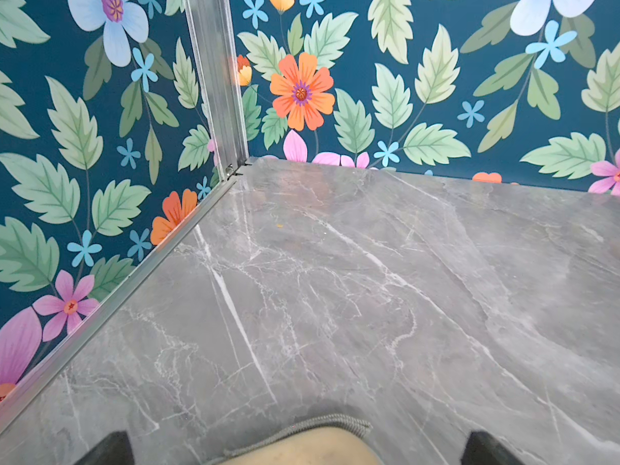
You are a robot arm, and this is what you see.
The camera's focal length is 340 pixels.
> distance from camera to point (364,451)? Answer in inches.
5 inches
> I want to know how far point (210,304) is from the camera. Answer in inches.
10 inches
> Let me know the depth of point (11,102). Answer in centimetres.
25 centimetres
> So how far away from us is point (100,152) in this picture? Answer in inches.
13 inches
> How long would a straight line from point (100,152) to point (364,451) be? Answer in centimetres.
33 centimetres
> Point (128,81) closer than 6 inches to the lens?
no
